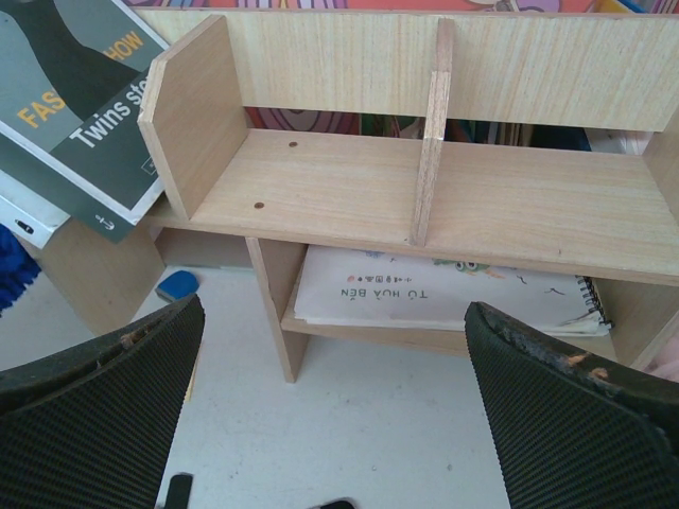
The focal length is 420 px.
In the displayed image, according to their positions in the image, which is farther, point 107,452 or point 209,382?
point 209,382

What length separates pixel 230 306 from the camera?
0.588 m

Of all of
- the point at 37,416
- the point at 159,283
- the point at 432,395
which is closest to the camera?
the point at 37,416

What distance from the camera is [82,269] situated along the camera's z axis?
48.1cm

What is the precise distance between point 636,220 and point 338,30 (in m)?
0.271

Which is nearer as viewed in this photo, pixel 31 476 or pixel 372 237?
pixel 31 476

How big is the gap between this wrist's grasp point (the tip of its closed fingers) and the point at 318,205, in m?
0.201

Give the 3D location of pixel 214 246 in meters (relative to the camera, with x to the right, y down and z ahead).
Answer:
(-0.194, -0.020, 0.661)

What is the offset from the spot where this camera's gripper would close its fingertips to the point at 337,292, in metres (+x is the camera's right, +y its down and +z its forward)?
(0.001, 0.016, 0.272)

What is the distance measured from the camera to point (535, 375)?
0.099m

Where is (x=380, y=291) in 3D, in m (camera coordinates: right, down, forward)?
(0.042, 0.032, 0.417)

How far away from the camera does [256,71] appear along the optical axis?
37.6cm

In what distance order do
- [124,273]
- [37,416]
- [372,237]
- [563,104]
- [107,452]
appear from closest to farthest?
[37,416]
[107,452]
[372,237]
[563,104]
[124,273]

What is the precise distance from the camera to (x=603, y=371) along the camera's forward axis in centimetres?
8.4

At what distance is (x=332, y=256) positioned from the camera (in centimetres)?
45.5

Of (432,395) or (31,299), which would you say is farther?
(31,299)

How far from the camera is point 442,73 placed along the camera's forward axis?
0.245m

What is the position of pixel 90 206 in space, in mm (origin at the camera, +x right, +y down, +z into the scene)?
(-172, -37, 290)

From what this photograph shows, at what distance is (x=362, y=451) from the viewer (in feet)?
1.456

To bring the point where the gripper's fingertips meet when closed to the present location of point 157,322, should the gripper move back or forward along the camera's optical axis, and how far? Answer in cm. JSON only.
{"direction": "back", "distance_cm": 3.5}

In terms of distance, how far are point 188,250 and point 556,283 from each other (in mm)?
513

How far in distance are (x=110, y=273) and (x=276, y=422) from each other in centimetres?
28.1

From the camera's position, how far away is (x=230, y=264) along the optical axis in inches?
24.90

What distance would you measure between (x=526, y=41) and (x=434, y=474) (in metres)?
0.400

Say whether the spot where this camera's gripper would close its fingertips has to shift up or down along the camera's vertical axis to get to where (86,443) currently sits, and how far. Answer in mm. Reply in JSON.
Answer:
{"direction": "down", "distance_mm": 19}

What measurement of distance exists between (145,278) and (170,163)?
0.350 meters
